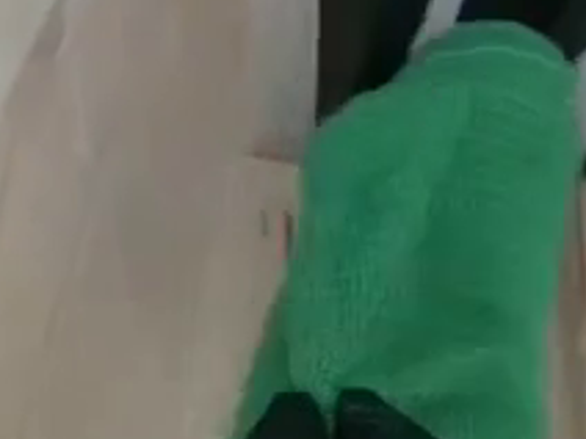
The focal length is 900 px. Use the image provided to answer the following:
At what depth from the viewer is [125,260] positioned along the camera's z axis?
0.180m

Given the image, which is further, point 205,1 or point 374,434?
point 205,1

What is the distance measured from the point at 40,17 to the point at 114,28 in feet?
0.060

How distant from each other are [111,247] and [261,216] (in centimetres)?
3.3

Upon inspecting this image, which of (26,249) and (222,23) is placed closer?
(26,249)

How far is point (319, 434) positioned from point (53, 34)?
0.154 m

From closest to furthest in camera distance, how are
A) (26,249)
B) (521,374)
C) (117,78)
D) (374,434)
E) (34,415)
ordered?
(374,434) → (521,374) → (34,415) → (26,249) → (117,78)

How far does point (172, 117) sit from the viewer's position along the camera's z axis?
0.673ft

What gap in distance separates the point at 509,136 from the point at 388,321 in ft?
0.127

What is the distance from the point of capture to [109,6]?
22.4 cm

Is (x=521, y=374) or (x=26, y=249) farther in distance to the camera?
(x=26, y=249)

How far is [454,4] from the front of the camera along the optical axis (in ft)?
0.640

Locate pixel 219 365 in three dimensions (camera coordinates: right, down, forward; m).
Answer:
(-0.014, 0.028, 0.170)

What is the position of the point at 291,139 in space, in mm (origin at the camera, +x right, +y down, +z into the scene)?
(-1, -18, 206)

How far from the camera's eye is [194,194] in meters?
0.193

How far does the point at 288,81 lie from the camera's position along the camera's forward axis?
217 mm

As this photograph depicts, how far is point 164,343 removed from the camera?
0.560 feet

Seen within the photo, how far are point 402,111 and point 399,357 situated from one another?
0.041m

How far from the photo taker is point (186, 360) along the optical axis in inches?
6.66

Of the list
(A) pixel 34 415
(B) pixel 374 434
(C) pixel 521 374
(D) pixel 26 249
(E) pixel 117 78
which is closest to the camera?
(B) pixel 374 434

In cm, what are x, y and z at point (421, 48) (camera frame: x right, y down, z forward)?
(2.2, -3.0, 16.3)

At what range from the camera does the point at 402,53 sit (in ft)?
0.549
